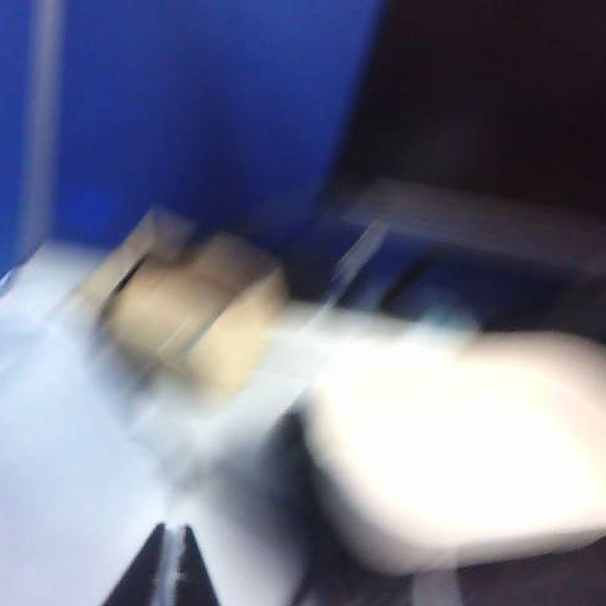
Q: How far is the paper lunch box at (470,441) from where the fingertips are in cm? Roughly is fine.
A: 25 cm
